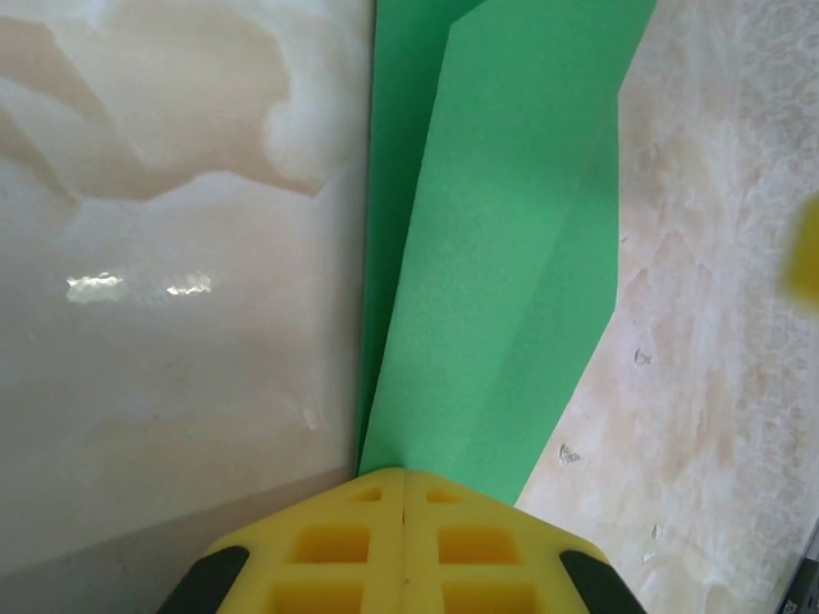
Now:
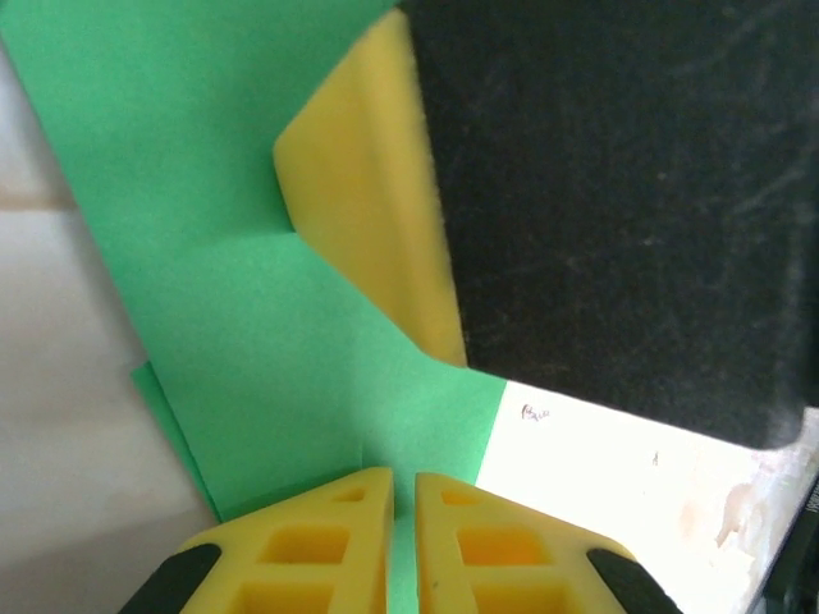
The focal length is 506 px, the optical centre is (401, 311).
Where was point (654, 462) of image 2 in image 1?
[653, 535]
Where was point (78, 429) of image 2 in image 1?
[275, 362]
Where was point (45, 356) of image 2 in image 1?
[269, 298]
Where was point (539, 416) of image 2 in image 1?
[573, 457]
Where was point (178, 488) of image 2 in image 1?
[324, 434]
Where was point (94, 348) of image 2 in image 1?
[298, 301]
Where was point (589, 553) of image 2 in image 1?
on the gripper
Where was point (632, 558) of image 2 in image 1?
on the gripper
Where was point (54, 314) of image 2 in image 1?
[281, 268]
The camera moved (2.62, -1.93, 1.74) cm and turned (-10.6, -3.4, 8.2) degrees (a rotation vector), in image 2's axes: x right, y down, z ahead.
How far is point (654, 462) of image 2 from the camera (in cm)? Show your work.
Match in image 1: (653, 535)
Lens distortion: small
With the camera's turn undone = (653, 535) rotated by (10.6, 3.4, -8.2) degrees = (699, 398)
Parallax in y = 398 - 462 = -64 px
Pixels from centre = 398 - 311 = 87 px
Depth = (focal length * move down - pixels from centre * move ahead) / parallax = (506 * (-1.93) - 87 * 1.74) / (-64) = (-976.58 - 151.38) / (-64) = -1127.96 / (-64) = 17.6 cm
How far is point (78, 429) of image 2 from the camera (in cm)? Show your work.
Match in image 1: (275, 362)
Lens distortion: small
With the camera's turn undone = (275, 362) rotated by (10.6, 3.4, -8.2) degrees = (309, 283)
Parallax in x = 309 - 78 = 231 px
Pixels from centre = 309 - 401 = -92 px
Depth = (focal length * move right - pixels from centre * move ahead) / parallax = (506 * 2.62 - (-92) * 1.74) / 231 = (1325.72 - (-160.08)) / 231 = 1485.8 / 231 = 6.4 cm
